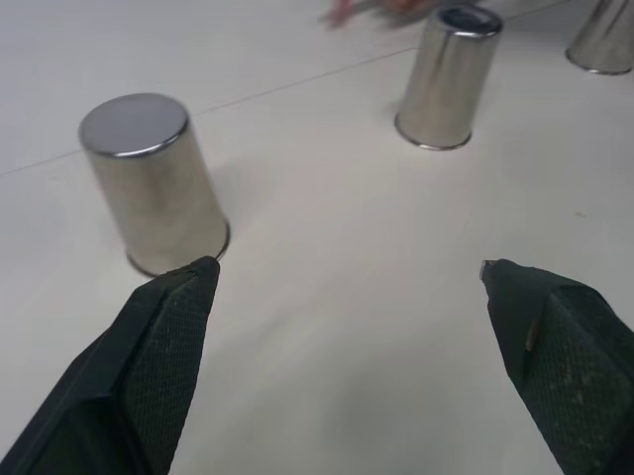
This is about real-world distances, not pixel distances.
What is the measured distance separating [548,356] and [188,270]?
77 mm

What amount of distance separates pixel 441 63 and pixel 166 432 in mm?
243

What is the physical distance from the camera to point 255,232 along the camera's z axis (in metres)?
0.231

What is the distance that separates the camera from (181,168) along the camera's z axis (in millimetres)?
170

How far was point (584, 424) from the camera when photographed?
6.4cm

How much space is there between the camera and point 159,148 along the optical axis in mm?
157

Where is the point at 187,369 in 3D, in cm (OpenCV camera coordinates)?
(-2.7, 2.7, 8.0)

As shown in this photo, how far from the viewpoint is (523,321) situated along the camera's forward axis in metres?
0.080

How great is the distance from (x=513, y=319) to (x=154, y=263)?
174 millimetres

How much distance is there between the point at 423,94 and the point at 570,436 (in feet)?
0.750

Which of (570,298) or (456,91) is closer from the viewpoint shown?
(570,298)

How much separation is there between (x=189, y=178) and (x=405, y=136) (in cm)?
17.0

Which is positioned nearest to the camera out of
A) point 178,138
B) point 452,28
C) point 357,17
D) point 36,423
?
point 36,423

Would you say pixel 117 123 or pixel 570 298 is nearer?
pixel 570 298

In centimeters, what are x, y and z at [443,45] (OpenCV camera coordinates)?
(7.5, -11.5, 22.9)

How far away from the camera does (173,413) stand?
0.073 meters

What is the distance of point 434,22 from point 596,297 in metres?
0.216

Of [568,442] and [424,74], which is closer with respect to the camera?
[568,442]

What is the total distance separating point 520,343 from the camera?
82 mm

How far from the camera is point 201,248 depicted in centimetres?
20.5

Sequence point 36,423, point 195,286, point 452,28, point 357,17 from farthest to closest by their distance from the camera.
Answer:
1. point 357,17
2. point 452,28
3. point 195,286
4. point 36,423

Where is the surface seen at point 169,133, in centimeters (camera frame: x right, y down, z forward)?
(-6.1, -4.4, 16.1)

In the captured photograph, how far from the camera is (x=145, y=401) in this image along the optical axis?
0.205 ft
